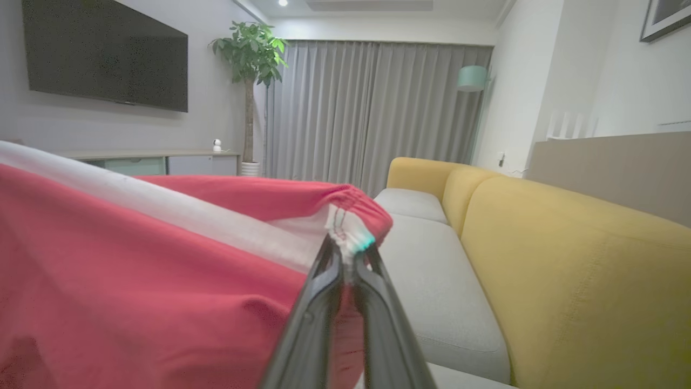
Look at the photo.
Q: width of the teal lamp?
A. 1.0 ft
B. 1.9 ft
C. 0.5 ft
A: A
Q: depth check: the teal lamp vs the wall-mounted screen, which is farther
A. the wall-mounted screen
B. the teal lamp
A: B
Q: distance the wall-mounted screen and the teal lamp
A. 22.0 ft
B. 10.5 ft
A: B
